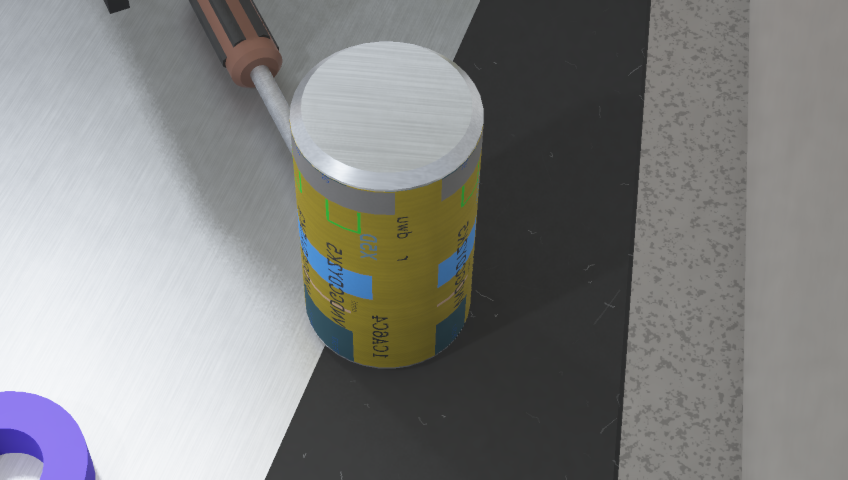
Input: Depth reading at the spot at pixel (689,467)?
Output: Approx. 5.0 feet.
Input: How far away does the can at pixel (387,200) sit from the point where this was shot?
Output: Approx. 1.7 feet.
Input: Between the can at pixel (387,200) and the spot at pixel (673,101), how far is it?
Output: Approx. 4.3 feet.
Input: Depth to the spot at pixel (673,101), please.
Output: Approx. 5.9 feet.
Input: Which is closer to the camera if you compare the spot at pixel (823,119) and the spot at pixel (620,50)?
Output: The spot at pixel (620,50).
Input: Distance of the spot at pixel (821,342) from the lens?
Output: Approx. 3.9 feet.
